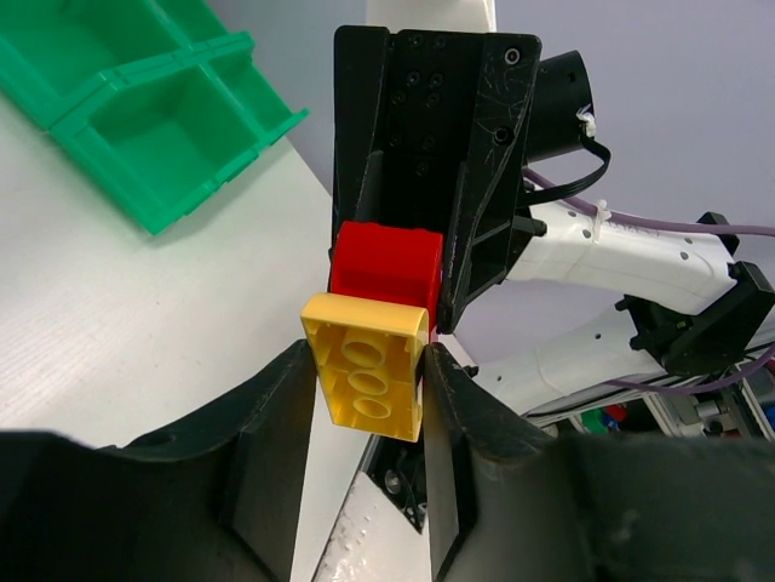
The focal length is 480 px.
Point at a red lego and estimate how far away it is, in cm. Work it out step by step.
Pixel: (383, 263)
Edges: (332, 268), (439, 282)
Size in the image = √((439 - 332)² + (282 - 268)²) = 108 px
True size ≈ 3.1 cm
Distance = focal length × true size / size in the image = 480 × 3.1 / 108 = 13.8 cm
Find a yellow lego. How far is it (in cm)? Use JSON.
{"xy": [367, 342], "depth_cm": 12.8}
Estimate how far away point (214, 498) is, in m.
0.062
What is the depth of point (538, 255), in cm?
34.4
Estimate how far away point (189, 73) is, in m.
0.506
